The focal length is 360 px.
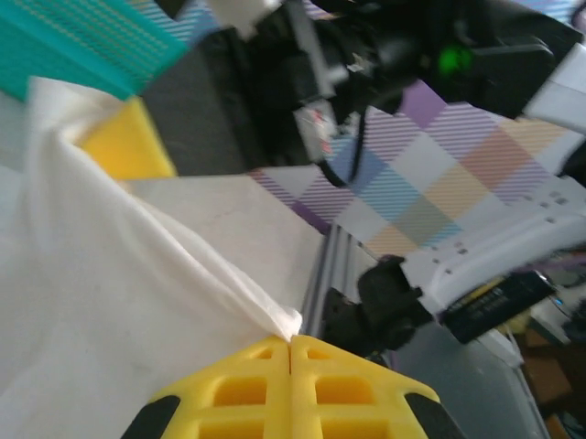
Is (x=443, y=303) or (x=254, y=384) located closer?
(x=254, y=384)

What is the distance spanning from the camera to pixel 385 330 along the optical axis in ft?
1.35

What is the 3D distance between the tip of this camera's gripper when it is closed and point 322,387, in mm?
22

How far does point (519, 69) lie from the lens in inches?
7.75

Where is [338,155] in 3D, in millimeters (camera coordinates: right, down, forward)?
(97, -125, 694)

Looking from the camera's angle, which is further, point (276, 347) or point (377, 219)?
point (377, 219)

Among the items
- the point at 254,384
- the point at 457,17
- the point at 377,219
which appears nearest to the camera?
the point at 254,384

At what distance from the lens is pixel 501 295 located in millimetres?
674

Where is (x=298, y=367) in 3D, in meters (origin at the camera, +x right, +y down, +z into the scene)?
(0.002, 0.030, 0.074)

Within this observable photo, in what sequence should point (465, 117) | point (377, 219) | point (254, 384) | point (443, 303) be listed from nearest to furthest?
point (254, 384) → point (443, 303) → point (465, 117) → point (377, 219)

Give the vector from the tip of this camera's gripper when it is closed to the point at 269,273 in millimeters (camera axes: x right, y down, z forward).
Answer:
(-27, 41, 420)

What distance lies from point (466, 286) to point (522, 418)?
508mm

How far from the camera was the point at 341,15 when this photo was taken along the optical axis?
195 mm

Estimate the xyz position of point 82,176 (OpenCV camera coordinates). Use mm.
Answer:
(-74, -16, 129)

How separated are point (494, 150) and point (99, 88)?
0.63 m

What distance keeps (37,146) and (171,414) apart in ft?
0.41

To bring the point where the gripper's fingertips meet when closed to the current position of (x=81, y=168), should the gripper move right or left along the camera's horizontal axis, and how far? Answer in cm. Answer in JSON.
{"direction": "left", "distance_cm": 7.5}

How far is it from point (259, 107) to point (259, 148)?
1.9 cm

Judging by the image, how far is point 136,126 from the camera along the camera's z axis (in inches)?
5.42

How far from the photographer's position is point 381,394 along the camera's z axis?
0.06m

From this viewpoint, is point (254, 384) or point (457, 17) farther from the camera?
point (457, 17)

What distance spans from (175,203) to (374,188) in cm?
39.6

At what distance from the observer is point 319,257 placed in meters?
0.63

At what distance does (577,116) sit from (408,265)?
22.1cm

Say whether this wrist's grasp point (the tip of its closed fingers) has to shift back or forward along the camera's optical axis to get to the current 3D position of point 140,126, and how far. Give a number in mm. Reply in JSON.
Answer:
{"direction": "forward", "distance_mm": 45}

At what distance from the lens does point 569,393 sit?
238.9cm

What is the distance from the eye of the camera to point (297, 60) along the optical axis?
140 mm
